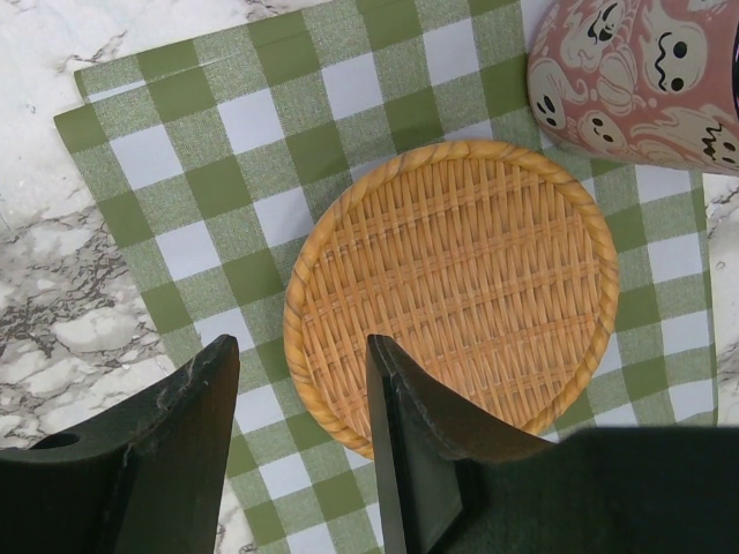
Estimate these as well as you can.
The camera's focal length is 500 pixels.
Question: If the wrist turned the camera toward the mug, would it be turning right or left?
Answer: right

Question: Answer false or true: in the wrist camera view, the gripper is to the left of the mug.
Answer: true

